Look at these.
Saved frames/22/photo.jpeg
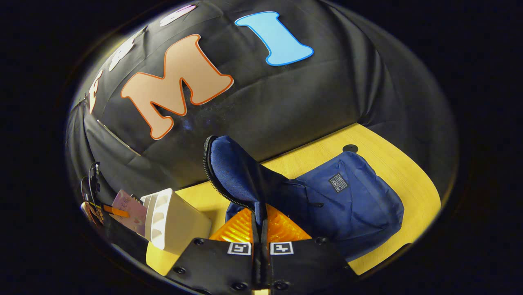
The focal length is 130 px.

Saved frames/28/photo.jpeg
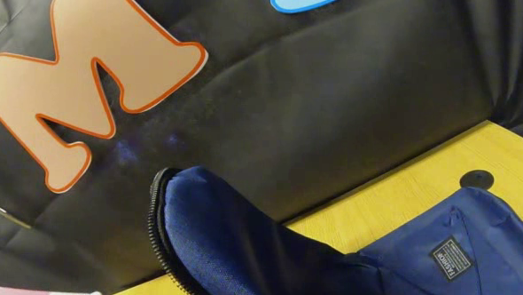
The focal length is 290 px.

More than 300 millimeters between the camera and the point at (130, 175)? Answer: yes
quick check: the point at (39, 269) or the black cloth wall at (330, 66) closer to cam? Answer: the black cloth wall at (330, 66)
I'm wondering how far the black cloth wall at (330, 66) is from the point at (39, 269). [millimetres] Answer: 780 millimeters
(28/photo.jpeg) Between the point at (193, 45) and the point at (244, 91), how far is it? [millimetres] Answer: 94 millimeters
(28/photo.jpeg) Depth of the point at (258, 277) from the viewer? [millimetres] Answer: 109 millimeters
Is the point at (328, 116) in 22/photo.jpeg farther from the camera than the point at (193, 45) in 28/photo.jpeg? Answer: yes
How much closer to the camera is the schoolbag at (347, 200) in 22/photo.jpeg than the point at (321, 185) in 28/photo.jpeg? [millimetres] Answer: 215 millimeters
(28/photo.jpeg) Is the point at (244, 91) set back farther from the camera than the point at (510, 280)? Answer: yes
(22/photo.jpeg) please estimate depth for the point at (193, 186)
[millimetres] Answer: 529 millimeters
